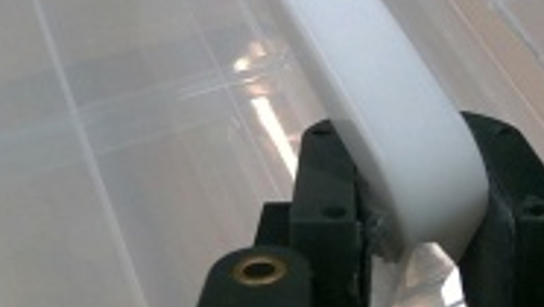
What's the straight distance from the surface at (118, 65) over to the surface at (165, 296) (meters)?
~0.129 meters

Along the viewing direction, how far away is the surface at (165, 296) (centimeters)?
Approximately 29.0 centimeters.

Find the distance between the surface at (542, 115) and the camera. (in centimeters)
36.1 centimeters.

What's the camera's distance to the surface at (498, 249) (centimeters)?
That's 7.9 centimeters.

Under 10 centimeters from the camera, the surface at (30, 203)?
no

